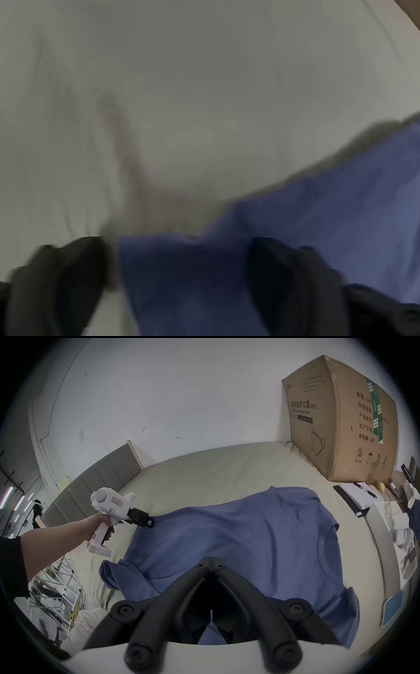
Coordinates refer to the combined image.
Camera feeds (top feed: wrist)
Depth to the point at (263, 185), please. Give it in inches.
Approx. 4.4 inches.
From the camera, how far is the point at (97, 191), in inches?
Approx. 3.9 inches.
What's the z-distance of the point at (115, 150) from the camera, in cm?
Approx. 10.6 centimetres.
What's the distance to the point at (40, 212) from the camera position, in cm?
Approx. 9.1 centimetres.
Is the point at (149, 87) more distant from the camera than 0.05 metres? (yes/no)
Yes.
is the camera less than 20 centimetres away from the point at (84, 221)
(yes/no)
Yes.
